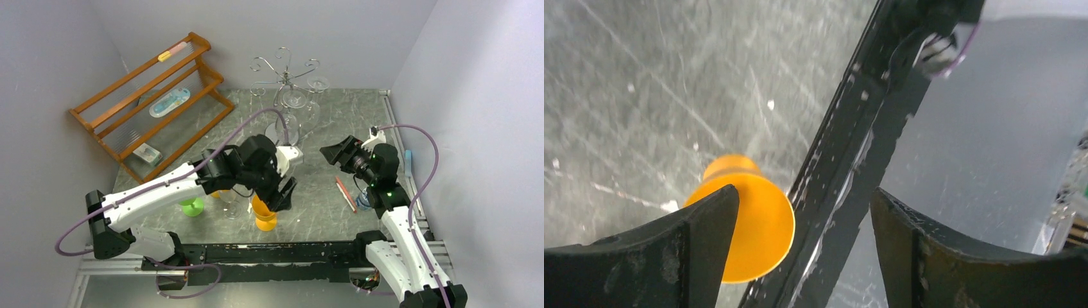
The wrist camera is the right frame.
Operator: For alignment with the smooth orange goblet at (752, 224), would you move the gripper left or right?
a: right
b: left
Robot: b: left
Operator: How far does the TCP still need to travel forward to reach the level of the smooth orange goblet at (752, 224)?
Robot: 1.1 cm.
